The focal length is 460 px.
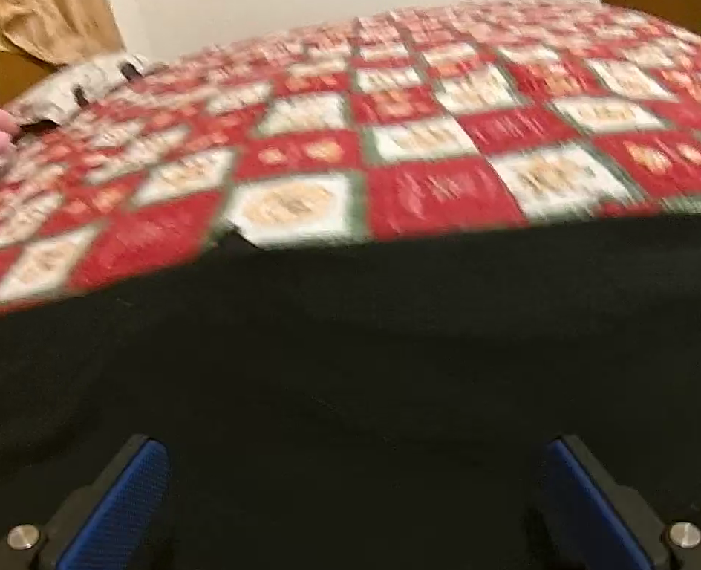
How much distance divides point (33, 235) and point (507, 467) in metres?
0.407

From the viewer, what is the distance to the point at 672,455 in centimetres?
11.3

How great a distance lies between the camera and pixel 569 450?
9.2cm

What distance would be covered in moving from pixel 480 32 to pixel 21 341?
2.763 ft

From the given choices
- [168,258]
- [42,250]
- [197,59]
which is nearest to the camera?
[168,258]

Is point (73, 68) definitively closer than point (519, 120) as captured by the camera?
No

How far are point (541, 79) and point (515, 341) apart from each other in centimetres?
39.6

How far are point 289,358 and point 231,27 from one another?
231.1cm

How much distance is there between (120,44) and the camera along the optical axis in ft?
5.190

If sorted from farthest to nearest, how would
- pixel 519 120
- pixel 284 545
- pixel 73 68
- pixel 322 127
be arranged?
1. pixel 73 68
2. pixel 322 127
3. pixel 519 120
4. pixel 284 545

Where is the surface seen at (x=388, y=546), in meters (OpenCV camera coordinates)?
(0.011, 0.076, 0.117)

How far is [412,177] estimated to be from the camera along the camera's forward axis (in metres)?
0.287

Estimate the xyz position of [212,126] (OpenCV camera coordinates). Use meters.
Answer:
(-0.152, -0.175, 0.464)

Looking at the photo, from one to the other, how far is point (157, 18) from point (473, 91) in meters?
2.168

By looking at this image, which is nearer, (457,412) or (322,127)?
(457,412)

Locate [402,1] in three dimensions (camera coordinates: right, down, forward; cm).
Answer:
(25.8, -142.0, 194.6)

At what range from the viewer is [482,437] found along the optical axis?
13.4 centimetres

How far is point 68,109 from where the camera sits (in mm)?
857

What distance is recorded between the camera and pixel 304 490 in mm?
132

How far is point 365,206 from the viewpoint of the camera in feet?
0.863

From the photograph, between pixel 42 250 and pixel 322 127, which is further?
pixel 322 127

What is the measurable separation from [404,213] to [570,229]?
0.093 meters

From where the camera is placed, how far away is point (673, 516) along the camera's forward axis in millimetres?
100
